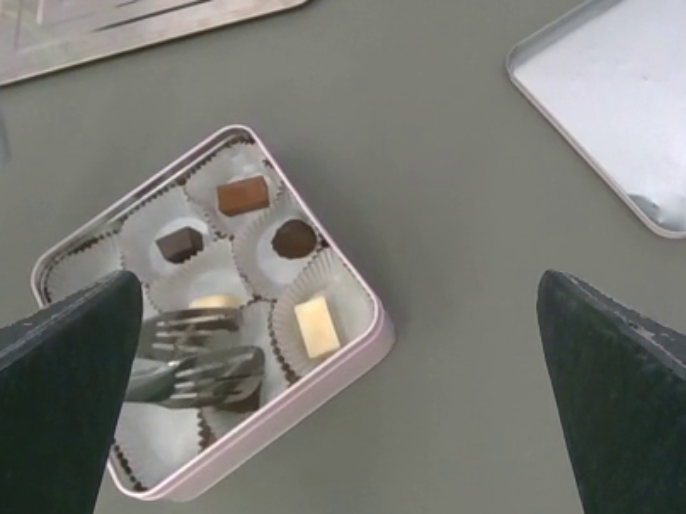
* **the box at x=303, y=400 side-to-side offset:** 2.6 centimeters to the left
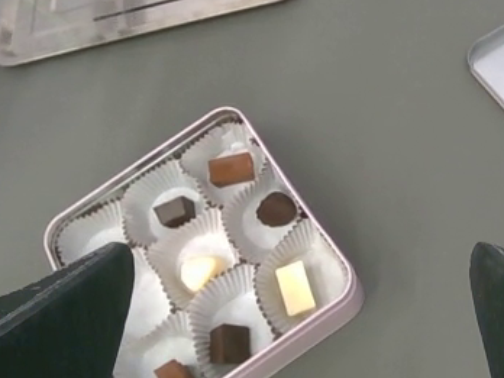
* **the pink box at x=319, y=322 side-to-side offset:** 0.7 centimeters to the right
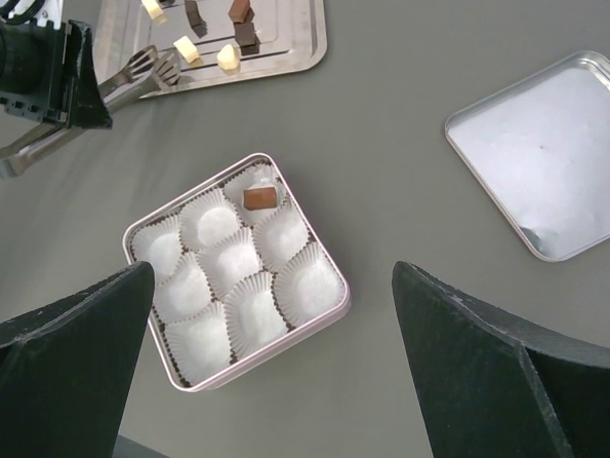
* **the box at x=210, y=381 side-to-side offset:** 5.9 centimeters to the left
